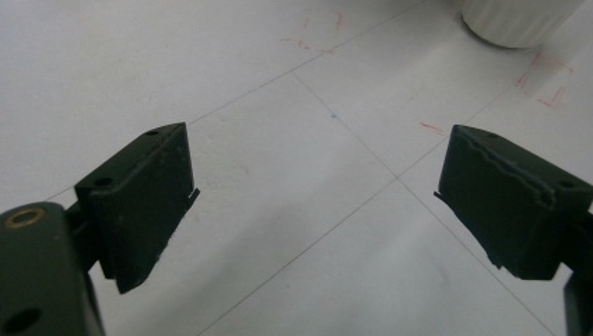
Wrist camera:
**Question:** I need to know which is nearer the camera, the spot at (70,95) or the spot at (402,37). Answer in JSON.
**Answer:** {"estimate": "spot at (70,95)"}

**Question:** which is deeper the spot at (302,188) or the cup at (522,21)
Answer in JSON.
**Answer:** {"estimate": "cup at (522,21)"}

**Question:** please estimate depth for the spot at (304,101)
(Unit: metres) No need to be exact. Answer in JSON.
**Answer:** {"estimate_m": 0.18}

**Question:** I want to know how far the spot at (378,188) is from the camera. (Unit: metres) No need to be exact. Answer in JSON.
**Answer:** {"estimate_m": 0.16}

